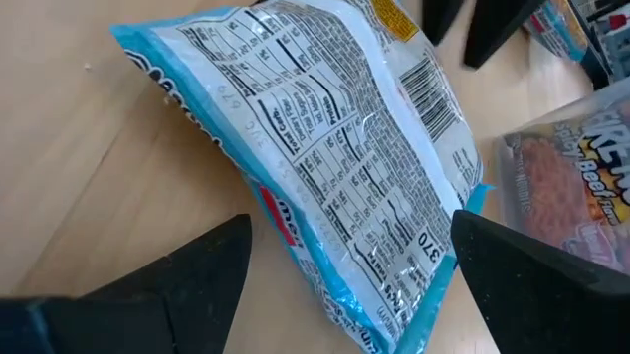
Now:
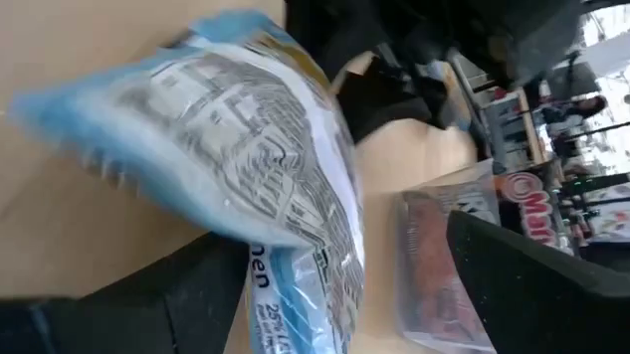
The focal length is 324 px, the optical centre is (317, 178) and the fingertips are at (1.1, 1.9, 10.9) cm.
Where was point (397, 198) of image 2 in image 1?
[499, 143]
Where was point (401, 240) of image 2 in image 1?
[508, 190]
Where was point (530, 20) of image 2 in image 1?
out of view
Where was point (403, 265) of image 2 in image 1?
[512, 219]
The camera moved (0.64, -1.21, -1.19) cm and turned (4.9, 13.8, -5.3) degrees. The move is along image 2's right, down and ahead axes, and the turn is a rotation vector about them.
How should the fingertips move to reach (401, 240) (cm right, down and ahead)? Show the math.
Match in image 1: (508, 190)
Lens distortion: small
Corrected for the turn = (508, 190) rotated by (-4.9, -13.8, 5.3) degrees = (413, 228)
Disparity in x = 413 - 401 = 12 px
Pixels from centre = 413 - 317 = 96 px
Depth = (focal length * move right - pixels from centre * move ahead) / disparity = (324 * 0.64 - 96 * (-1.19)) / 12 = (207.36 - (-114.24)) / 12 = 321.6 / 12 = 26.8 cm
Right of the camera = (x - centre x) * depth / focal length = (401 - 317) * 26.8 / 324 = 6.9 cm
Down from the camera = (y - centre y) * depth / focal length = (240 - 178) * 26.8 / 324 = 5.1 cm
Offset = (right, down, depth) - fingertips = (6.9, 5.1, 26.8) - (1.1, 1.9, 10.9) = (5.8, 3.2, 15.9) cm
Between the fingers? no
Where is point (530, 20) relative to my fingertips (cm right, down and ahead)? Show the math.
Match in image 1: out of view, so can't triangulate
Estimated depth: about 12.9 cm
Right of the camera: about 8.6 cm
Down from the camera: about -6.4 cm
Offset = (right, down, depth) - fingertips = (8.6, -6.4, 12.9) - (1.1, 1.9, 10.9) = (7.5, -8.3, 2.0) cm
Between the fingers? no
